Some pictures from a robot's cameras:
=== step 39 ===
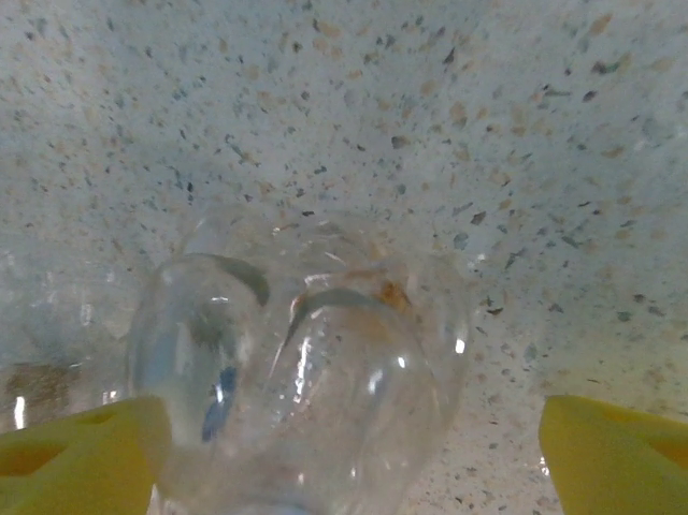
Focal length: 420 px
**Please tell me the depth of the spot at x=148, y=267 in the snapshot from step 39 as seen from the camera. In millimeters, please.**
About 144 millimetres

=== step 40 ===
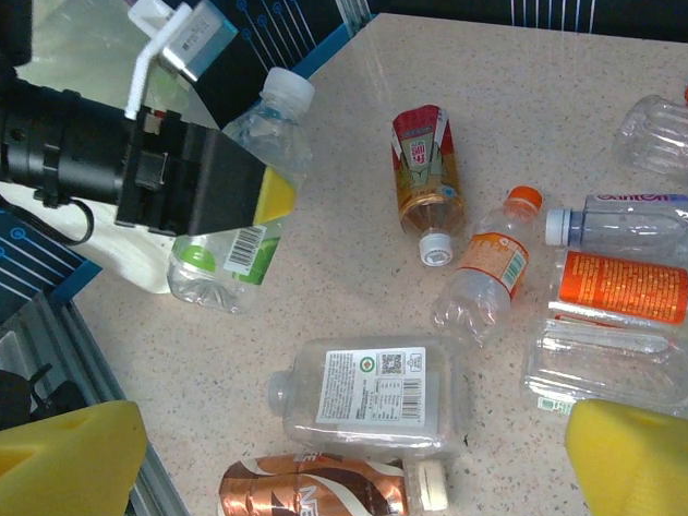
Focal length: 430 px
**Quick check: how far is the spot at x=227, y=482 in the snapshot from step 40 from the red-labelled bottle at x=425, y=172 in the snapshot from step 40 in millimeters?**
About 314 millimetres

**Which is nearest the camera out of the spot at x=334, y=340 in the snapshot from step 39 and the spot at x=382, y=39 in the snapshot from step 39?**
The spot at x=382, y=39 in the snapshot from step 39

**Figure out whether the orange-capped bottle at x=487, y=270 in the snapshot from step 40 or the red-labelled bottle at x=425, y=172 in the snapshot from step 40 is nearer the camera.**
The orange-capped bottle

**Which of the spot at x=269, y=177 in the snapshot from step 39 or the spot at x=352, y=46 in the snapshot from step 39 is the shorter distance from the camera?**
The spot at x=352, y=46 in the snapshot from step 39

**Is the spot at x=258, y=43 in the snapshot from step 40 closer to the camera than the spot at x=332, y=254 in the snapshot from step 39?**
No

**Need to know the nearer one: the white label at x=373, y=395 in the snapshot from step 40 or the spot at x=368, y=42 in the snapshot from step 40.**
The white label at x=373, y=395 in the snapshot from step 40

